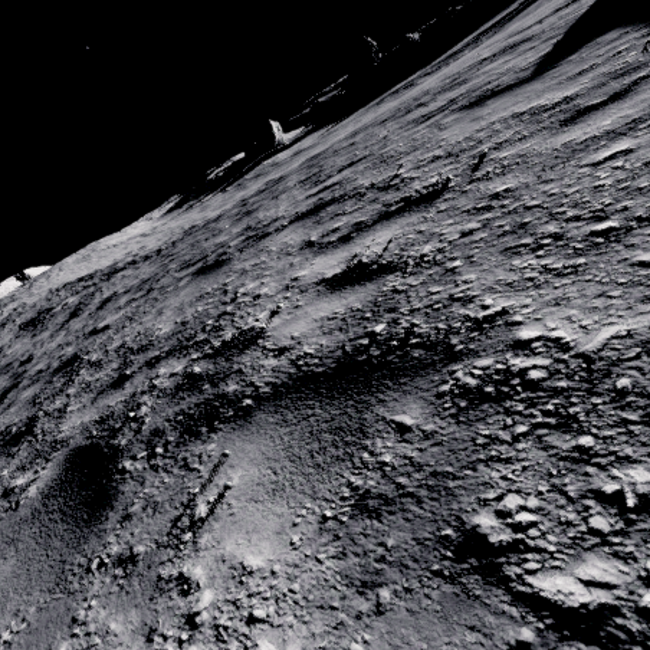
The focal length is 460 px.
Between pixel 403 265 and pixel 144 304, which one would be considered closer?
pixel 403 265

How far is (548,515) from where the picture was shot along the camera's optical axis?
95cm

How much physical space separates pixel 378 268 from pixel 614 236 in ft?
4.22

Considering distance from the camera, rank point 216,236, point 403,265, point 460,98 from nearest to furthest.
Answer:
point 403,265 → point 460,98 → point 216,236

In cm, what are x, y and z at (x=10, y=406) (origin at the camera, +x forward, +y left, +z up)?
(602, 423, -110)

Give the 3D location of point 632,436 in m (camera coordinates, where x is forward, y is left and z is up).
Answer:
(1.01, -0.68, -0.25)

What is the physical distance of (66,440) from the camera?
128 inches

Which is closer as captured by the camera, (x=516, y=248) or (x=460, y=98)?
(x=516, y=248)

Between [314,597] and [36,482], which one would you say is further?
[36,482]

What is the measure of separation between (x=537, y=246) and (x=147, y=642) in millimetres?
2004

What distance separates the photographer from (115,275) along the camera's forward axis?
660 inches

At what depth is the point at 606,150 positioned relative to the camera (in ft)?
8.25

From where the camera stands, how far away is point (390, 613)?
3.07 feet

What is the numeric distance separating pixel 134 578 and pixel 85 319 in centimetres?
994

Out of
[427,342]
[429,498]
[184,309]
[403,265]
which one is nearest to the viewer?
[429,498]

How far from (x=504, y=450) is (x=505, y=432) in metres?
0.07

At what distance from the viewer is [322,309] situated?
2.69 m

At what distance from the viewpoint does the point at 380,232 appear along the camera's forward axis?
343 cm

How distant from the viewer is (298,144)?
38299 millimetres

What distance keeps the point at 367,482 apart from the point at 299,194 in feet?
23.0

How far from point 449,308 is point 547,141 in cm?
193

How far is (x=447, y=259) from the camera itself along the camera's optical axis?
7.78 feet

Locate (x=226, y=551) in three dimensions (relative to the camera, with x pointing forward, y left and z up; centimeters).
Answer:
(136, 30, -70)
